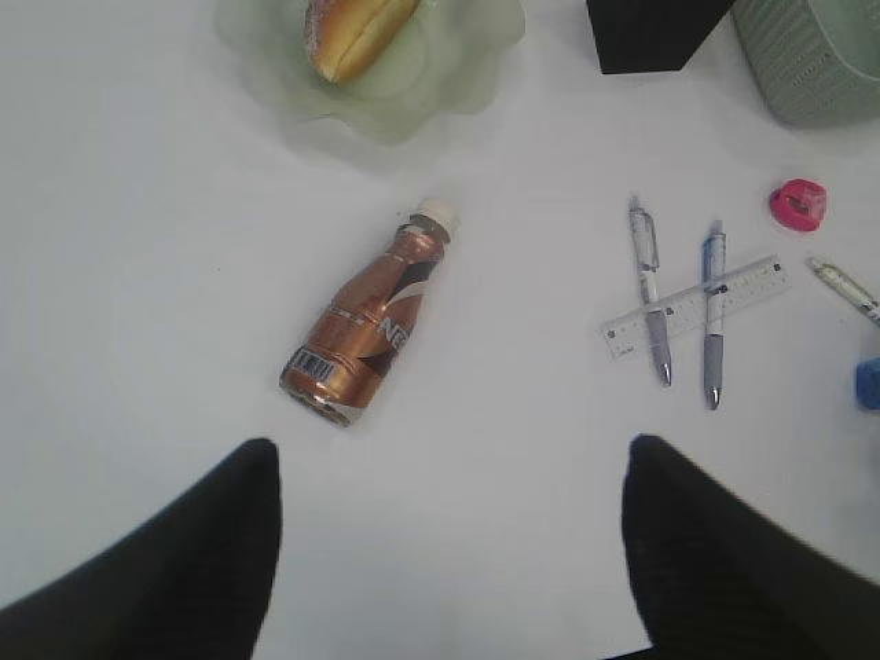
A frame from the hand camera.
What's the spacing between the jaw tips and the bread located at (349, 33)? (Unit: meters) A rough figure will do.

Distance from the claw tips to the bread located at (349, 33) is estimated at 0.42 meters.

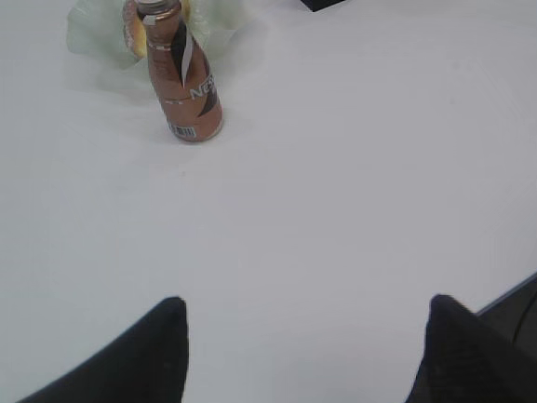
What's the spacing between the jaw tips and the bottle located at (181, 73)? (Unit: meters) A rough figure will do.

Distance from the claw tips to the bottle located at (181, 73) is estimated at 0.35 meters.

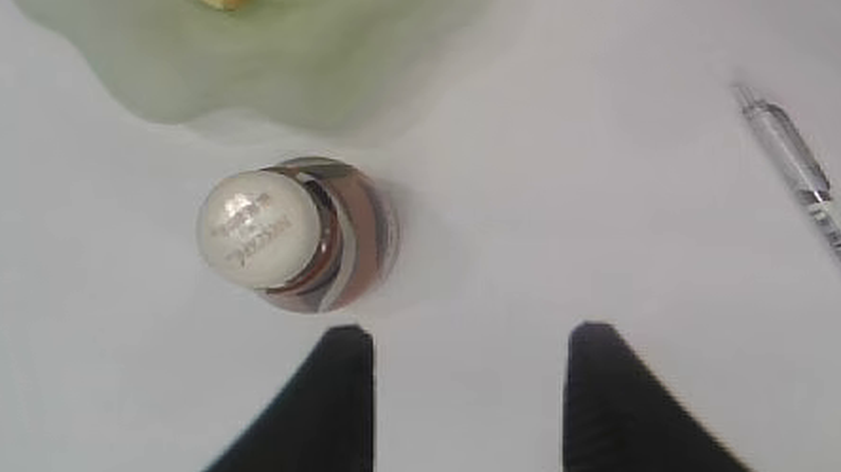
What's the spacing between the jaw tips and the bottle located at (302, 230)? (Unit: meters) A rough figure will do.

Distance from the claw tips to the bottle located at (302, 230) is estimated at 0.14 meters.

